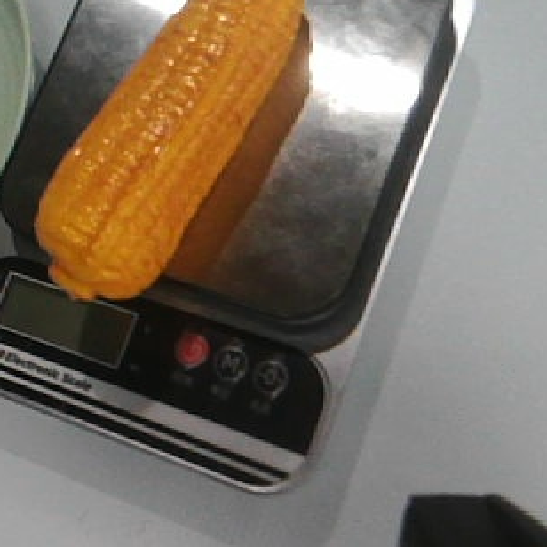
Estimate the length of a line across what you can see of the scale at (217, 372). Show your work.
True size ≈ 14.3 cm
Opposite edges: (31, 110), (391, 242)
Size in pixels = √((391 − 31)² + (242 − 110)²) = 383 px
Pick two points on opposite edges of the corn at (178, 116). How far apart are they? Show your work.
True size ≈ 4.4 cm
Opposite edges: (121, 82), (235, 150)
Size in pixels = √((235 − 121)² + (150 − 82)²) = 133 px
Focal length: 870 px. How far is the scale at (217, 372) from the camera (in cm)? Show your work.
Depth = focal length × true size ÷ size in pixels = 870 × 14.3 ÷ 383 = 32.5 cm
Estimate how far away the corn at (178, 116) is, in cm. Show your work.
Depth = focal length × true size ÷ size in pixels = 870 × 4.4 ÷ 133 = 28.8 cm
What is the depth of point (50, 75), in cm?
33.7
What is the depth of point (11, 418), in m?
0.342
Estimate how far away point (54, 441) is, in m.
0.335
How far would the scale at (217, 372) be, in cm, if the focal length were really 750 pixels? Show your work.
Depth = focal length × true size ÷ size in pixels = 750 × 14.3 ÷ 383 = 28.0 cm
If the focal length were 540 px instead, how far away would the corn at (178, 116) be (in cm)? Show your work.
Depth = focal length × true size ÷ size in pixels = 540 × 4.4 ÷ 133 = 17.9 cm
